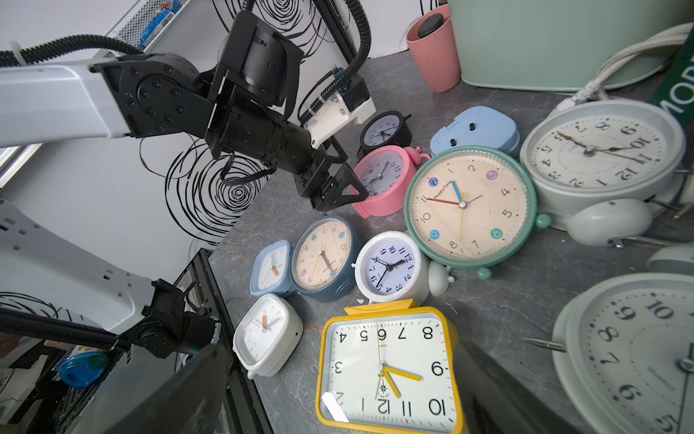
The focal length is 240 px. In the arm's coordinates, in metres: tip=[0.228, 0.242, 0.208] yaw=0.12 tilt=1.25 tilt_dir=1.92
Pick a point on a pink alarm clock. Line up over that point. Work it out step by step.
Pink alarm clock: pixel (386, 169)
Going straight down, the gripper lands at: (452, 401)
Gap right in the image ≈ -0.018 m
Gap up in the image ≈ 0.283 m
Image right, in the arm's axes = (cos(yaw), sin(yaw)) = (cos(0.12), sin(0.12)) = (0.993, 0.120)
Image up, in the arm's axes = (-sin(yaw), cos(yaw)) = (-0.120, 0.993)
Move = gap right × image right + gap up × image up = -0.018 × (0.993, 0.120) + 0.283 × (-0.120, 0.993) = (-0.052, 0.279) m
New position = tip + move = (0.228, 0.242) + (-0.052, 0.279) = (0.176, 0.521) m
Length of the move = √((-0.052)² + 0.279²) = 0.284 m
Lined up before the move (within 0.02 m)? 0.284 ≥ 0.02, so no
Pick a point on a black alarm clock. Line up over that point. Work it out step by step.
Black alarm clock: pixel (386, 130)
Going straight down, the gripper lands at: (452, 401)
Gap right in the image ≈ -0.005 m
Gap up in the image ≈ 0.371 m
Image right, in the arm's axes = (cos(yaw), sin(yaw)) = (cos(0.12), sin(0.12)) = (0.993, 0.120)
Image up, in the arm's axes = (-sin(yaw), cos(yaw)) = (-0.120, 0.993)
Move = gap right × image right + gap up × image up = -0.005 × (0.993, 0.120) + 0.371 × (-0.120, 0.993) = (-0.049, 0.368) m
New position = tip + move = (0.228, 0.242) + (-0.049, 0.368) = (0.179, 0.610) m
Length of the move = √((-0.049)² + 0.368²) = 0.371 m
Lined up before the move (within 0.02 m)? 0.371 ≥ 0.02, so no
